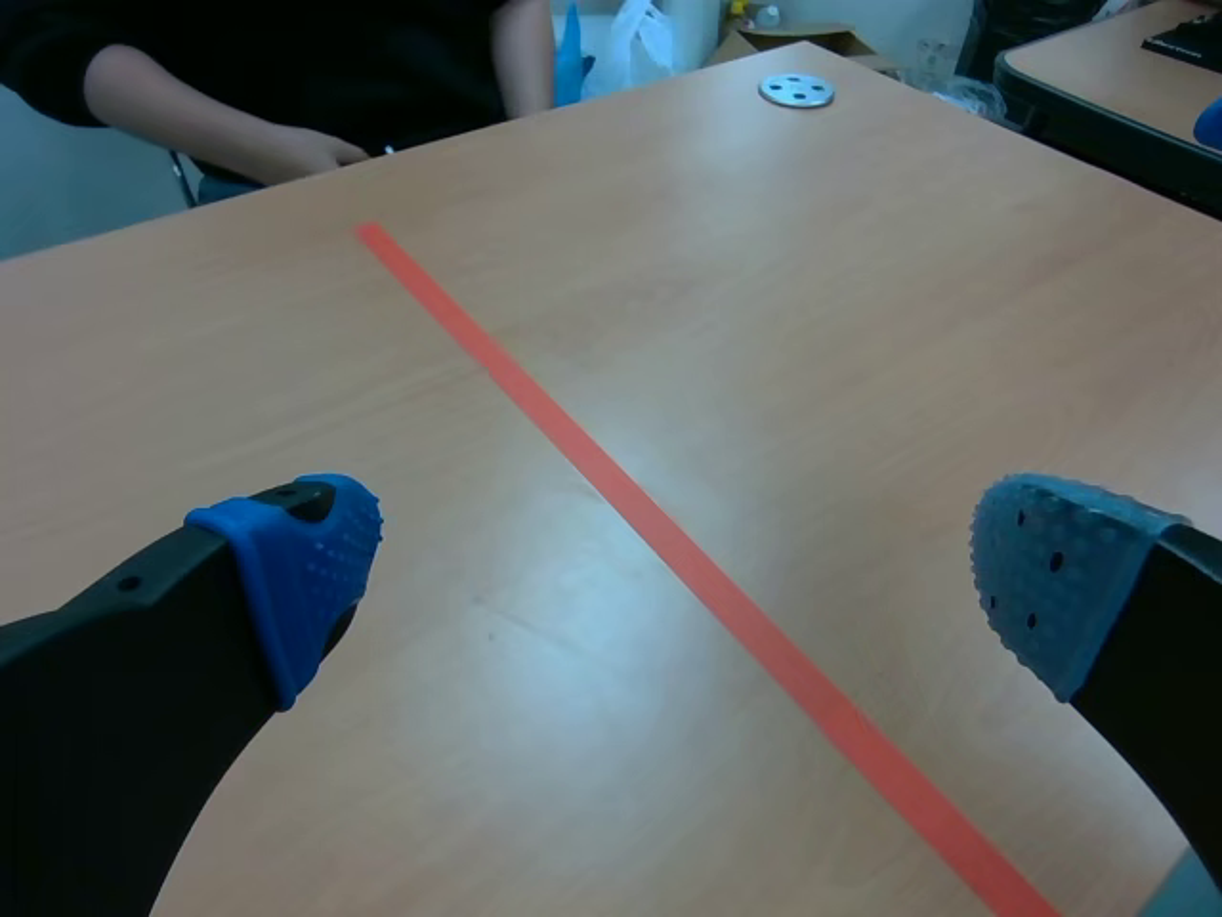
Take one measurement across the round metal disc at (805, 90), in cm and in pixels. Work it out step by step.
Actual size ≈ 6.8 cm
Opposite edges: (760, 90), (833, 90)
Size in the image = 833 − 760 = 73 px
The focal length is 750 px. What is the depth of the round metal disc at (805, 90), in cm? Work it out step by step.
Distance = focal length × actual size ÷ size in the image = 750 × 6.8 ÷ 73 = 69.9 cm
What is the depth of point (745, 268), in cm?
51.6
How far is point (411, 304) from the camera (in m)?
0.480
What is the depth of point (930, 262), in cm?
52.9
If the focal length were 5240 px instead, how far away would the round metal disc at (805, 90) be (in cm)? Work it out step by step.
Distance = focal length × actual size ÷ size in the image = 5240 × 6.8 ÷ 73 = 488.1 cm
